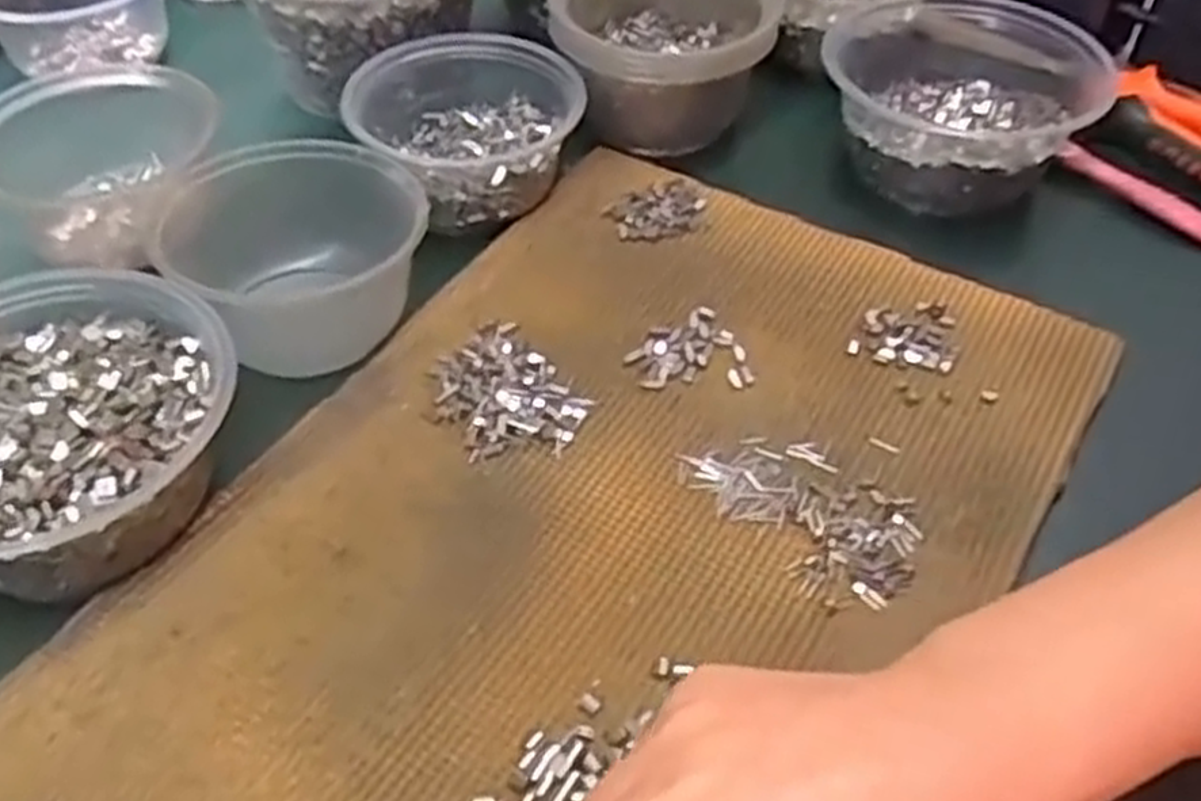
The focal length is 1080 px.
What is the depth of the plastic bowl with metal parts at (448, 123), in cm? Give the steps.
Endpoints: (340, 112), (585, 112)
Actual size ≈ 12.2 cm
Size in pixels = 585 - 340 = 245 px
Depth = focal length * actual size / size in pixels = 1080 * 12.2 / 245 = 53.8 cm
